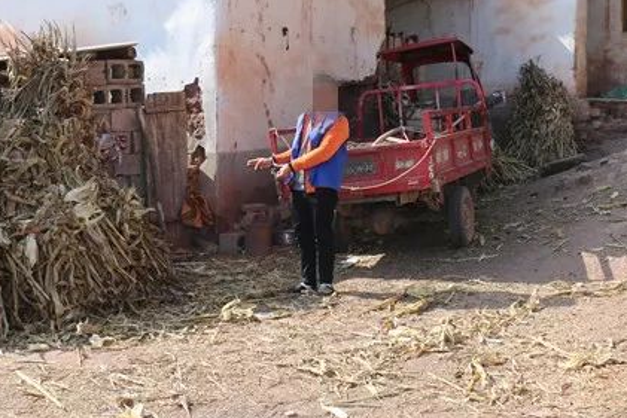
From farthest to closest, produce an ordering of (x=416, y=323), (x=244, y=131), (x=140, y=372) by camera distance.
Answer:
(x=244, y=131) > (x=416, y=323) > (x=140, y=372)

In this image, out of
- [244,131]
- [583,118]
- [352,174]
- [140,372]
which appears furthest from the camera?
[583,118]

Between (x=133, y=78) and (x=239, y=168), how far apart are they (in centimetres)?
167

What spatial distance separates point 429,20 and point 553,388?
32.6 feet

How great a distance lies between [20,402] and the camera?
5.65m

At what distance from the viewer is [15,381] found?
601cm

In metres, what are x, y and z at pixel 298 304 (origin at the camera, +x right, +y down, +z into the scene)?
(-0.12, 0.78, 7.97)

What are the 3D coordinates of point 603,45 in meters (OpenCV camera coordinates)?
(4.43, -2.50, 14.71)

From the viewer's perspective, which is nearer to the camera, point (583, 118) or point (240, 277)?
point (240, 277)

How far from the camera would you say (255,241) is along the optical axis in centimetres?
1001

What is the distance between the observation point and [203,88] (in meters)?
10.1

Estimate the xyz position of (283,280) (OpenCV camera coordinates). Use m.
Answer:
(-0.27, 0.65, 8.83)

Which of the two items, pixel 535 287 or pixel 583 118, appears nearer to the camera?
pixel 535 287

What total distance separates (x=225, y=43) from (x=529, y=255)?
3.78 metres

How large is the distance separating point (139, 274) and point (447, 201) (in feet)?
10.8

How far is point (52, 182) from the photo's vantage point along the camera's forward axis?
764cm

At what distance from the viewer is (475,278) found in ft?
28.5

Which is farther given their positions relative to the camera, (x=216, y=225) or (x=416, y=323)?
(x=216, y=225)

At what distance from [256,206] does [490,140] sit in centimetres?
284

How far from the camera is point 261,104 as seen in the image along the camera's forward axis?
35.0 feet

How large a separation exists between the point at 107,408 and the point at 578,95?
10.1m

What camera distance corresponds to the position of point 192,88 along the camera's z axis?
10.2 meters

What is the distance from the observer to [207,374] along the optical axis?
6.14 metres
